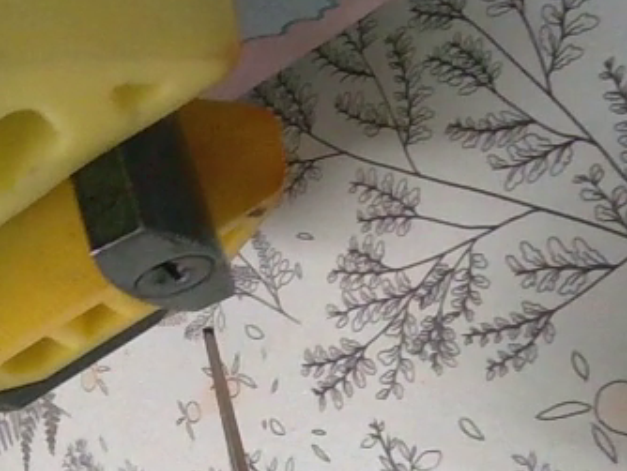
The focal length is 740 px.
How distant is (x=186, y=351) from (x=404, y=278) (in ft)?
0.23

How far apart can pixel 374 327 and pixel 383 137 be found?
0.133 ft

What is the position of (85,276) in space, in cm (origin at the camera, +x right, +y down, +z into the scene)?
(-3.0, 0.5, 9.5)

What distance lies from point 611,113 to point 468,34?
0.03 meters

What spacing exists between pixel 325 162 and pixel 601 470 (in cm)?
8.6

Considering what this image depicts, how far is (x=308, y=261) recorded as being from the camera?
0.17 m

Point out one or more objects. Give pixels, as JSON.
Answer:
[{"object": "key", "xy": [231, 417]}]

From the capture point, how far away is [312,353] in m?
0.17

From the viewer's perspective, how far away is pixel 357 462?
153 millimetres

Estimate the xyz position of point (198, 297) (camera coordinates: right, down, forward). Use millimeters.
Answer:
(-17, 9, 104)

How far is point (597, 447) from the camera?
4.81 inches

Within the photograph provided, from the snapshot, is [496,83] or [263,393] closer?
[496,83]

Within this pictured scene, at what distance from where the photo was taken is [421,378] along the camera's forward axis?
0.478 feet

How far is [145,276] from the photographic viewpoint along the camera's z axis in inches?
3.66

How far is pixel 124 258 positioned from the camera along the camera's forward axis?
88 millimetres

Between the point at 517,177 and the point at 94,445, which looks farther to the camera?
the point at 94,445

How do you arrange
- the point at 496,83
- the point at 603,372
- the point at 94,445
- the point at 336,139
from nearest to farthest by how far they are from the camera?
1. the point at 603,372
2. the point at 496,83
3. the point at 336,139
4. the point at 94,445

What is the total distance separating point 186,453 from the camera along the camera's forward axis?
19.0 cm
